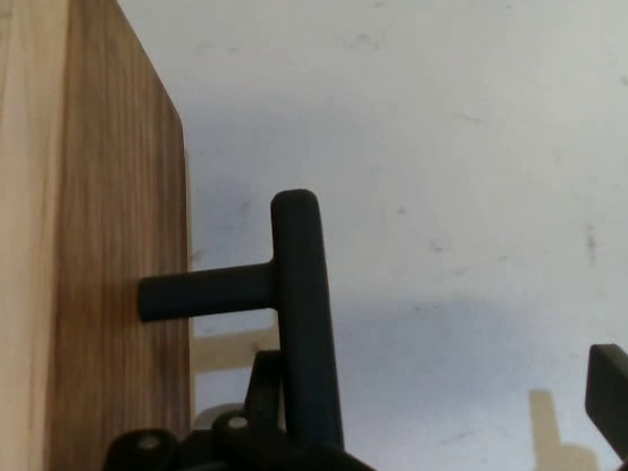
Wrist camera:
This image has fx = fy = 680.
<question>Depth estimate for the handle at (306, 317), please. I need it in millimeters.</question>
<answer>Approx. 179 mm</answer>
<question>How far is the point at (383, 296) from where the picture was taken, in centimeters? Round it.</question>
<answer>Approx. 26 cm</answer>
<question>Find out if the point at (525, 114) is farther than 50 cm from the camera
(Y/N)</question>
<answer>N</answer>
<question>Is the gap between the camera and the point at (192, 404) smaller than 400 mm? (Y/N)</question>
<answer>Y</answer>
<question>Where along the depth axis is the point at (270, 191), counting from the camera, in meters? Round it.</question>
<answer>Approx. 0.29 m</answer>
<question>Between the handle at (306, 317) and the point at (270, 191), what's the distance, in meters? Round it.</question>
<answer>Approx. 0.12 m</answer>
